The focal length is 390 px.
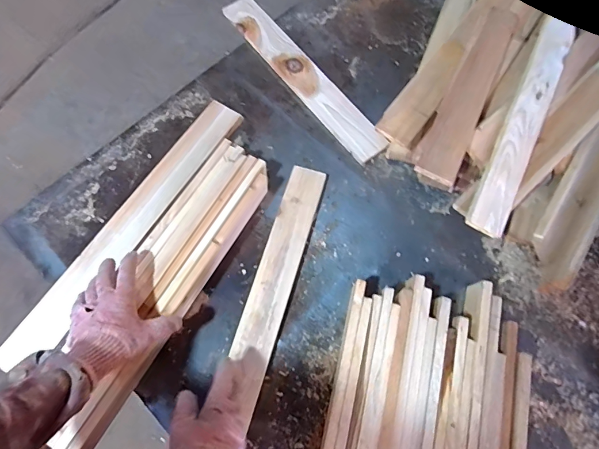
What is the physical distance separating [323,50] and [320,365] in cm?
62.0

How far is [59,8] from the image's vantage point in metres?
1.675

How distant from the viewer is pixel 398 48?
2.663 ft

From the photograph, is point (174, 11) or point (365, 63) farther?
point (174, 11)

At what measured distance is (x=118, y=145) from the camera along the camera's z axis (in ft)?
2.377

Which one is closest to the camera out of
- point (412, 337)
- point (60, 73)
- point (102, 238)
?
point (412, 337)

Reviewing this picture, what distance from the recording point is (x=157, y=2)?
165.8 centimetres

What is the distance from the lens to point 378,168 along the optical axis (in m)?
0.718

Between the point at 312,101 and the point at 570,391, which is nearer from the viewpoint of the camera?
the point at 570,391

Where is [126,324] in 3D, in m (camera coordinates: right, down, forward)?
(-0.225, 0.131, 0.508)

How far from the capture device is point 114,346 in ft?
1.586

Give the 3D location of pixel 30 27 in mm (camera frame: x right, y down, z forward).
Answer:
(-1239, -906, 1791)

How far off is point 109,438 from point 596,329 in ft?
3.945

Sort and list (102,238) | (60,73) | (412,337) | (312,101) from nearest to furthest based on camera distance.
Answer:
(412,337), (102,238), (312,101), (60,73)

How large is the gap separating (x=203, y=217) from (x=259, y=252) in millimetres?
112

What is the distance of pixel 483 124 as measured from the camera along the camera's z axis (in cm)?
62.9

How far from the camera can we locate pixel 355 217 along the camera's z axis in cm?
69.2

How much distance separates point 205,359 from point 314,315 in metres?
0.185

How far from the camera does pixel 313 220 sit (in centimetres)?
68.2

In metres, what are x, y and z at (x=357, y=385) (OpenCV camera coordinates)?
(0.082, 0.225, 0.543)

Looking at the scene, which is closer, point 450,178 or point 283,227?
point 450,178

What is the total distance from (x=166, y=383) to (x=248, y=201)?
311 millimetres

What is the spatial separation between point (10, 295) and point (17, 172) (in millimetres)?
446
